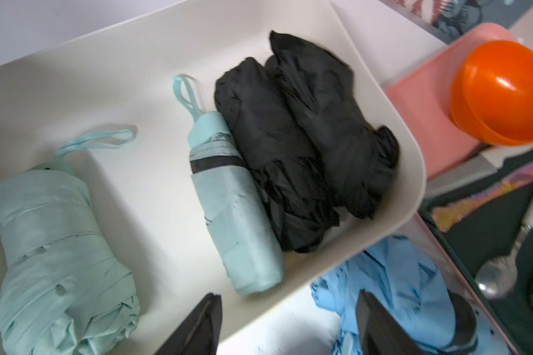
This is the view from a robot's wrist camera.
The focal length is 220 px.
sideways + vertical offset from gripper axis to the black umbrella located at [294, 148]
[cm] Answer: 0.5 right, 2.4 up
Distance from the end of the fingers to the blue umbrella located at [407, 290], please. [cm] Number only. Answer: 13.5
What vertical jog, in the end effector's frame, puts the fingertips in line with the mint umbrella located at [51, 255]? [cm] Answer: 3.4 down
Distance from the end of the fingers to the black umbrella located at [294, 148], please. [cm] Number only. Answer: 12.4
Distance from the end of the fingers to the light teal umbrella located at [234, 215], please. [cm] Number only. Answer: 10.1
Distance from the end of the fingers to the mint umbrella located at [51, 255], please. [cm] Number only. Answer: 19.1
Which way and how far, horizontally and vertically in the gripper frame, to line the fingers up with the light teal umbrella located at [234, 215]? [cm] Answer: 4.6 left, 2.1 down
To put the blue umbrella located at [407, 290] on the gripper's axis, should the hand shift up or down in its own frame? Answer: down
